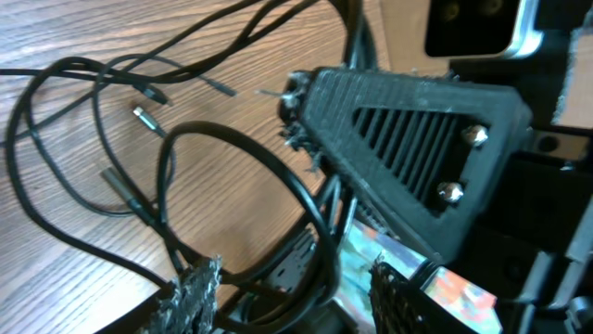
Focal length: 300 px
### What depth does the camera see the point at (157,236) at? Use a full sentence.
From the viewpoint of this photo, the point at (157,236) is 0.354 m away.

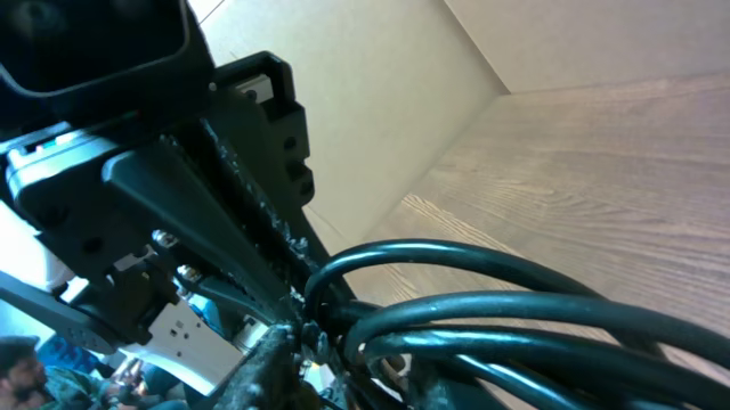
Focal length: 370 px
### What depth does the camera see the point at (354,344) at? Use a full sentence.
From the viewpoint of this photo, the point at (354,344) is 0.085 m away.

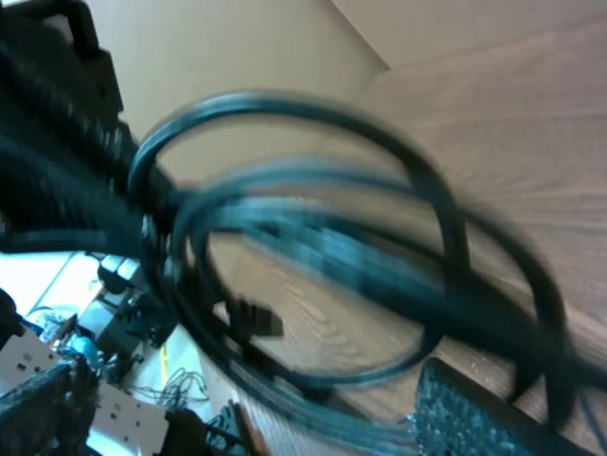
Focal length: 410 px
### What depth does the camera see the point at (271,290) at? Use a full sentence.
From the viewpoint of this photo, the point at (271,290) is 0.814 m away.

